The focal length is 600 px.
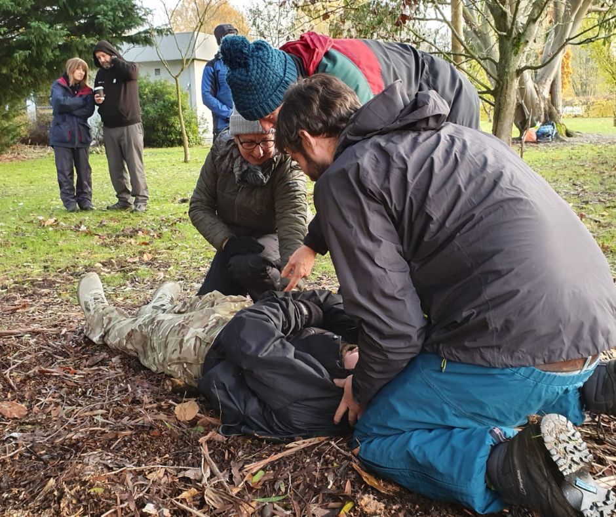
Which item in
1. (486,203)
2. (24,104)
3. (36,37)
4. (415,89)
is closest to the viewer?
(486,203)

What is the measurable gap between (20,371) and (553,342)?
9.25 ft

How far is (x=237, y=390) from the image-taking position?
281 centimetres

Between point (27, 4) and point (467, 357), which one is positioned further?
point (27, 4)

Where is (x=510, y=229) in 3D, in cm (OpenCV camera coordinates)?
(69, -10, 205)

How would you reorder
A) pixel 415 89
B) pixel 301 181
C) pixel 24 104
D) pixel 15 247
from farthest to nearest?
pixel 24 104, pixel 15 247, pixel 301 181, pixel 415 89

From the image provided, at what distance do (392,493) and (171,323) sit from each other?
164 cm

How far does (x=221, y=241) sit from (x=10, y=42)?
14.6 m

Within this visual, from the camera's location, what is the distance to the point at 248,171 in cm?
394

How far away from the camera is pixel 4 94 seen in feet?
57.1

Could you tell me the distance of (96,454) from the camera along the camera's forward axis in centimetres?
253

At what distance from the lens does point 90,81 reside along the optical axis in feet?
81.3

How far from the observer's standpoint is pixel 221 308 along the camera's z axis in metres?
3.49

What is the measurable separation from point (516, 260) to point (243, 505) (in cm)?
133

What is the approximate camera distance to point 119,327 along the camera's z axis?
12.0ft

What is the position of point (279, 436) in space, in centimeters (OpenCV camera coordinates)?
(-13, 79, 268)

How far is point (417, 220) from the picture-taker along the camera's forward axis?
2.11m

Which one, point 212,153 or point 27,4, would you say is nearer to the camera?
point 212,153

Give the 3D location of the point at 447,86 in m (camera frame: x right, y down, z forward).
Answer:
(0.79, -0.96, 3.38)

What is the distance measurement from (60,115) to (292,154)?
8.11 metres

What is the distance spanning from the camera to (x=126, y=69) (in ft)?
30.3

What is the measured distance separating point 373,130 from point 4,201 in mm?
10055

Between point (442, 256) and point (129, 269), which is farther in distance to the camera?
point (129, 269)
